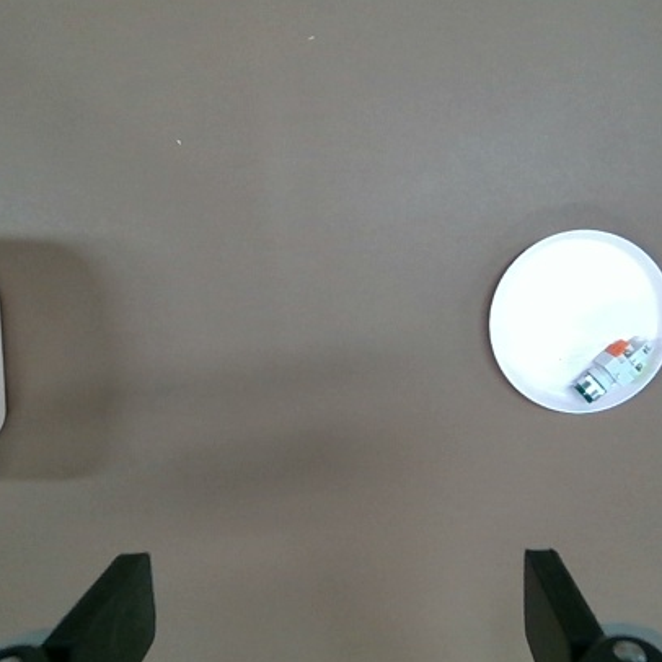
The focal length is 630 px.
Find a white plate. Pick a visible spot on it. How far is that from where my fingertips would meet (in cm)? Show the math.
Where the fingertips would meet: pixel (338, 563), depth ≈ 16.4 cm
White plate: pixel (542, 307), depth ≈ 64.1 cm
Forward = object depth - fingertip depth = 64.1 - 16.4 = 47.7 cm
Right of the fingertips ≈ 17.5 cm
Down from the fingertips ≈ -8.6 cm
Distance = √(forward² + right² + down²) = √(47.7² + 17.5² + (-8.6)²) = 51.5 cm
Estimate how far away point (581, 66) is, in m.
0.615
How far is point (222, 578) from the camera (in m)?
0.687
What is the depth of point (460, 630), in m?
0.690
